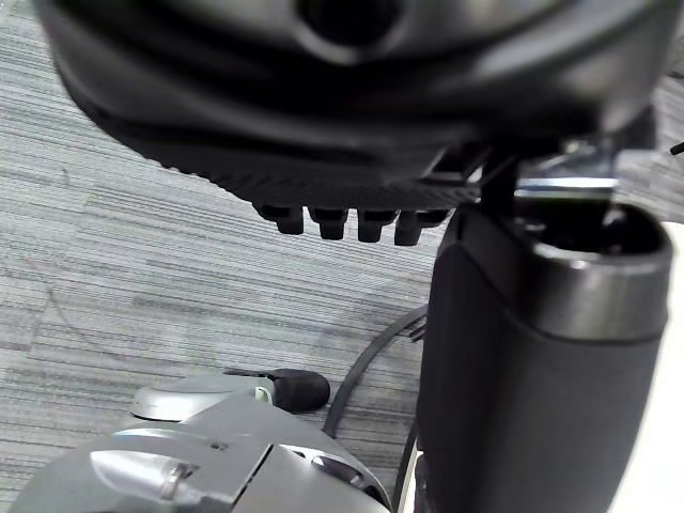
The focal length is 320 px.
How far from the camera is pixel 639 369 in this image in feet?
0.151

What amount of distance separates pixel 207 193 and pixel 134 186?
127 millimetres

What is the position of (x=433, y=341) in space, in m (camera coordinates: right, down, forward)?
(0.017, 0.015, 0.070)

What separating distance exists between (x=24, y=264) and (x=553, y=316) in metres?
0.756

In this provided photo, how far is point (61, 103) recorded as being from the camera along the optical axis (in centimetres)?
58.8

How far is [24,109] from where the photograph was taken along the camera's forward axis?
567 mm

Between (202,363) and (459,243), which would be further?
(202,363)

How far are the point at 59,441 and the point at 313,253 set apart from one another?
51.9cm

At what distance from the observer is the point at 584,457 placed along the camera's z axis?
51 mm

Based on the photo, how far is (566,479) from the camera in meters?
0.053

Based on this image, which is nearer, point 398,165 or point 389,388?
point 398,165

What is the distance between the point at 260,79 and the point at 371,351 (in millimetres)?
631

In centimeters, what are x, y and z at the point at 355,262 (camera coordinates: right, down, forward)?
(-0.2, -2.5, 68.0)

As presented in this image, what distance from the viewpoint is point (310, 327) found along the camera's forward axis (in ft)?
2.052

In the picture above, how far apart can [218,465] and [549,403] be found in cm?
12.3

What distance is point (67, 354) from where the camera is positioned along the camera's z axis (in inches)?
20.44

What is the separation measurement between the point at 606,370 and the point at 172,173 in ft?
2.371

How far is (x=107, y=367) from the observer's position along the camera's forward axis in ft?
1.737

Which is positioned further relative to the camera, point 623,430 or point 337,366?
point 337,366

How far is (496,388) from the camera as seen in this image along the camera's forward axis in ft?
0.169

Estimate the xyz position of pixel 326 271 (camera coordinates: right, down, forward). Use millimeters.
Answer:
(-62, -4, 657)
